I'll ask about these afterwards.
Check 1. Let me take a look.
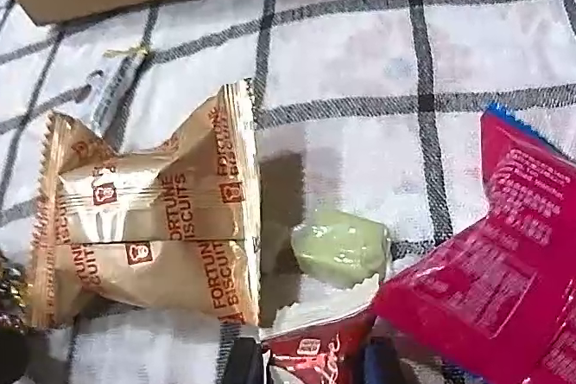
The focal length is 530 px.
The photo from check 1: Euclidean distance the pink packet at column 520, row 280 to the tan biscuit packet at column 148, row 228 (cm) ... 9.0
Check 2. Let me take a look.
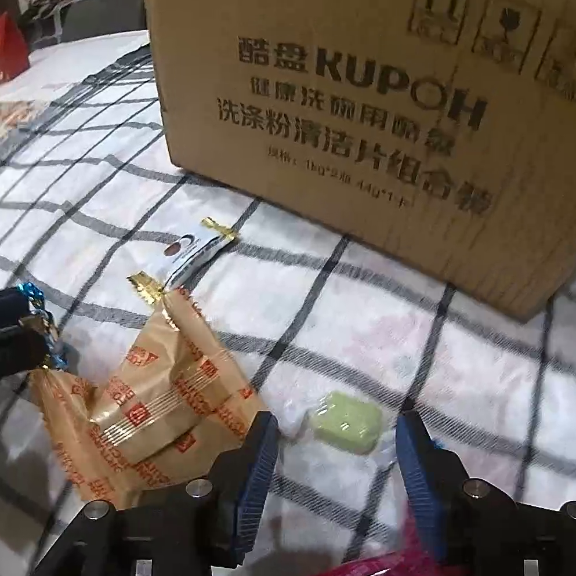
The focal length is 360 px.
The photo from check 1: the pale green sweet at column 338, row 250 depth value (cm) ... 14.1
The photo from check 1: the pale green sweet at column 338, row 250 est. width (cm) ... 2.0
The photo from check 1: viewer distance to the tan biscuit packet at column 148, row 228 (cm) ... 13.1
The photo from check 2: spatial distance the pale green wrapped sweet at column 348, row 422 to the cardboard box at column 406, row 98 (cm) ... 12.5
